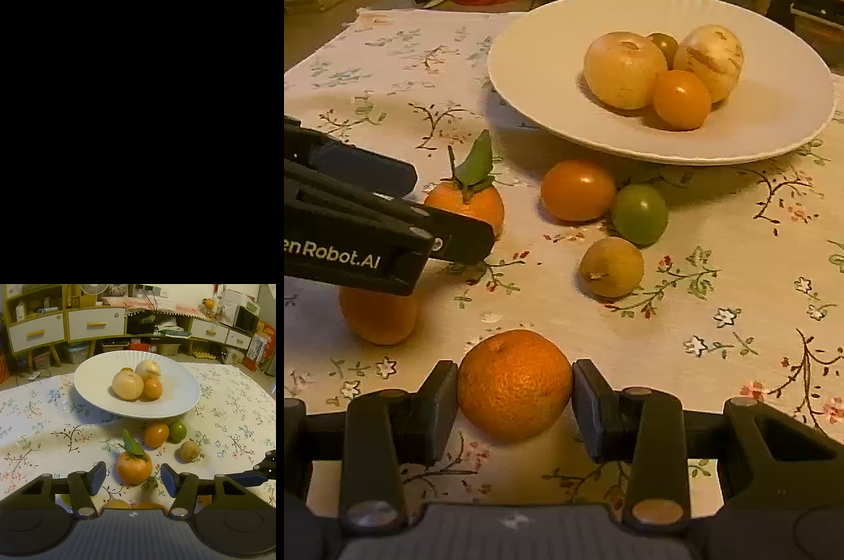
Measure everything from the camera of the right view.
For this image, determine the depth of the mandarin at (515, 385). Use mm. 132
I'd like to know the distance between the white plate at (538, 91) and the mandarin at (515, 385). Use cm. 18.8
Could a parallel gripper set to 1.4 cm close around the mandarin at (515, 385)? no
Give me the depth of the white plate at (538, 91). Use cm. 26.6
